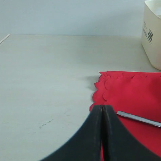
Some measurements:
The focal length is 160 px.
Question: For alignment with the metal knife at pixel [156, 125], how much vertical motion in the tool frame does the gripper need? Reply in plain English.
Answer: That's 124 mm down, gripper frame.

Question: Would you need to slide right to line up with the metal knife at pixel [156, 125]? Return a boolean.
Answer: true

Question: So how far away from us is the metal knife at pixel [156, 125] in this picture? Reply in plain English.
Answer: I'd estimate 304 mm.

